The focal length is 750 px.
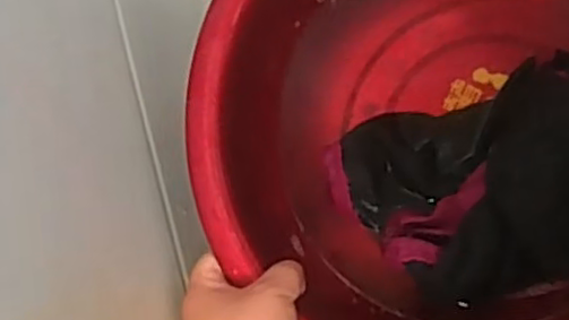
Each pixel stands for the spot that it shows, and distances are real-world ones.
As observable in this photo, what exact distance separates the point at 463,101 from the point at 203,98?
19.2 centimetres

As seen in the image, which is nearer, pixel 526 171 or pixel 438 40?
pixel 526 171

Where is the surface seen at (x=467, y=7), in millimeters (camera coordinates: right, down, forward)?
(137, -114, 559)

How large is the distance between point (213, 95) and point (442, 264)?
0.595 ft

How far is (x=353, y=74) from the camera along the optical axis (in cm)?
57.1

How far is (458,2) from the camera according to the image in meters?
0.56

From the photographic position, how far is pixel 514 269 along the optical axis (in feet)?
1.55

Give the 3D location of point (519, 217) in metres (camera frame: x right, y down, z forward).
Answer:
(0.148, 0.036, 0.461)

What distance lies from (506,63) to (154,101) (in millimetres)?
255

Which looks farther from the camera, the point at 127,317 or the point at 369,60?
the point at 369,60

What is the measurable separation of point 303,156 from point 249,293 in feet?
0.50

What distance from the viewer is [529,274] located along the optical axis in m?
0.47

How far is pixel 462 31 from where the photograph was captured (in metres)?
0.56

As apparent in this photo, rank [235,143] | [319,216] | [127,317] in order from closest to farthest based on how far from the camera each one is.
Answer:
[127,317]
[235,143]
[319,216]

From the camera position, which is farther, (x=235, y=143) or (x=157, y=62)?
(x=157, y=62)

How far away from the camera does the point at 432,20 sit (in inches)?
22.30

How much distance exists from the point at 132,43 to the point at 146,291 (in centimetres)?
18.1

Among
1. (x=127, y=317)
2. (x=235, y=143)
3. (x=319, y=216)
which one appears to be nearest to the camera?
(x=127, y=317)

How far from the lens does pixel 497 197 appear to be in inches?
18.55

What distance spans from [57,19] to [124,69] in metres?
0.07

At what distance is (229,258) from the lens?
18.34 inches

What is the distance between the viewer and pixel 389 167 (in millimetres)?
536

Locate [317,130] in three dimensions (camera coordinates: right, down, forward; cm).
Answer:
(2.5, -2.2, 56.3)
